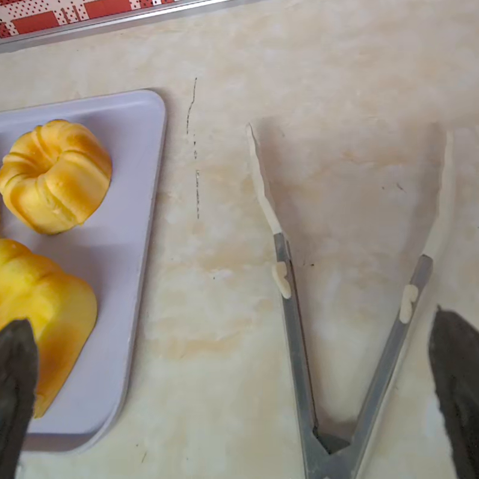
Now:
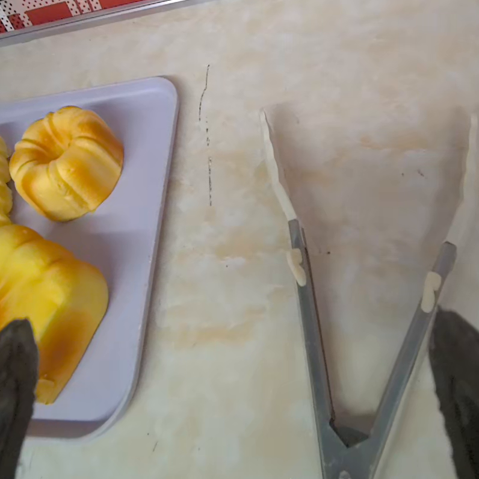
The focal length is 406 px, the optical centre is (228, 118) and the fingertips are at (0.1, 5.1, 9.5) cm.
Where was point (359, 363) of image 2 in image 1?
[341, 373]
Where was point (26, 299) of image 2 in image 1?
[16, 313]
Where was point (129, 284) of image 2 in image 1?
[118, 298]
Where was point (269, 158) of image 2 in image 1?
[255, 172]
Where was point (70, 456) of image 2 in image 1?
[59, 469]
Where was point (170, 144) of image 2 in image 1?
[158, 156]
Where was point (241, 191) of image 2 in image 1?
[227, 204]
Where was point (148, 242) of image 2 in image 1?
[137, 255]
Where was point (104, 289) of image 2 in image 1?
[93, 303]
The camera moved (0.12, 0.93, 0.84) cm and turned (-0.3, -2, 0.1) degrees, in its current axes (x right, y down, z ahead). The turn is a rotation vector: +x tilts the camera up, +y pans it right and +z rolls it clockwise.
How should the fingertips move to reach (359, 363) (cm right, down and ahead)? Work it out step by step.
Same point in image 1: (341, 373)
Lens distortion: small
With the camera's turn undone = (341, 373) rotated by (0.3, 2, -0.1) degrees = (356, 372)
Shift in y = 372 - 363 = 9 px, too small to triangulate
Depth by eye ≈ 23.2 cm
Right of the camera ≈ 7.5 cm
Down from the camera ≈ 13.1 cm
Offset = (right, down, depth) - fingertips = (7.5, 13.1, 23.2) - (0.1, 5.1, 9.5) = (7.4, 8.0, 13.7) cm
Between the fingers? no
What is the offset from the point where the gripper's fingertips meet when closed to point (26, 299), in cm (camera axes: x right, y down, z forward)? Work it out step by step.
Same point in image 1: (16, 313)
Lens distortion: small
With the camera's turn undone = (16, 313) rotated by (0.3, 2, -0.1) degrees = (35, 307)
Shift in x = 35 - 26 = 9 px, too small to triangulate
Depth by eye ≈ 25.7 cm
Right of the camera ≈ -12.8 cm
Down from the camera ≈ 10.7 cm
Offset = (right, down, depth) - fingertips = (-12.8, 10.7, 25.7) - (0.1, 5.1, 9.5) = (-12.9, 5.6, 16.2) cm
Between the fingers? no
